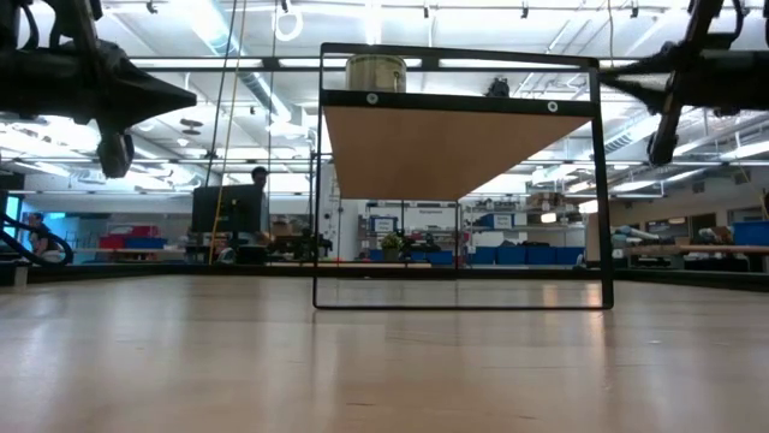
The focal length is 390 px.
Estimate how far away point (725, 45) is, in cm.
42.3
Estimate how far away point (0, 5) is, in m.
0.358
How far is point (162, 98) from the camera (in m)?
0.395
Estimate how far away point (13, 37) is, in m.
0.375
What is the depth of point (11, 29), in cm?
36.8
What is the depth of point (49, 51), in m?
0.378
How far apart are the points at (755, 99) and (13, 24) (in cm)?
71.1
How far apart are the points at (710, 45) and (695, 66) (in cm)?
3.3
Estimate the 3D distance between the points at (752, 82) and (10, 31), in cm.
70.4
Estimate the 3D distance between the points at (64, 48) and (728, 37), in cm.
68.7
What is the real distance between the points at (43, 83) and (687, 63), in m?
0.614
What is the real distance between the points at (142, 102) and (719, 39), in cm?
61.7
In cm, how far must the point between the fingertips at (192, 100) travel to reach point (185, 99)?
1.0
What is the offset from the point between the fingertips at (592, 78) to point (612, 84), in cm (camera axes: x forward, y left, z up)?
-1.7, -1.2, -1.3
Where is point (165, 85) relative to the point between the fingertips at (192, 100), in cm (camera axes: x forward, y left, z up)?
-1.4, 2.1, 1.1
